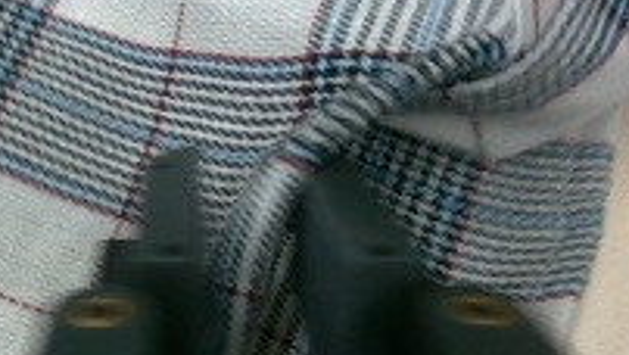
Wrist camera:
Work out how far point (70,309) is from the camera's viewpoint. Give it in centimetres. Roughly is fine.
7 centimetres.

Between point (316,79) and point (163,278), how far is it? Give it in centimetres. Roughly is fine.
5 centimetres.

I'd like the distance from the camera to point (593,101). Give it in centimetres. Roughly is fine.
13 centimetres.

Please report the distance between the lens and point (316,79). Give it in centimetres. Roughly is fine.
12 centimetres.

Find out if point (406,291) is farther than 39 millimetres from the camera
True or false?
True.

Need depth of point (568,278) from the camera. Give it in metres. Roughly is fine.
0.11 metres.

